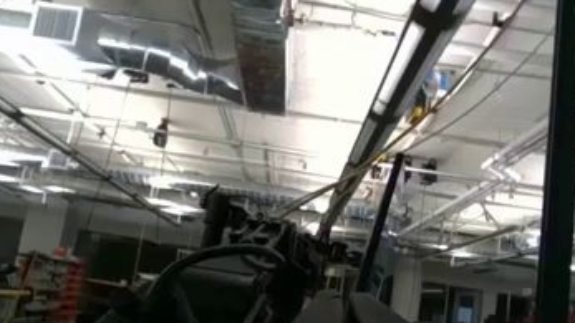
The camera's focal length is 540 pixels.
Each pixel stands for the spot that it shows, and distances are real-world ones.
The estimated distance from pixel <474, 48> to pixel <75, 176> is 12.3ft.
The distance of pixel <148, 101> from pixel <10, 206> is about 5.7ft.
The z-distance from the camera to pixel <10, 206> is 16.6ft.
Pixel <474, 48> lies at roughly 10.6ft from the camera.
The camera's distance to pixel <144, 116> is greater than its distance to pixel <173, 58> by 4.3ft.
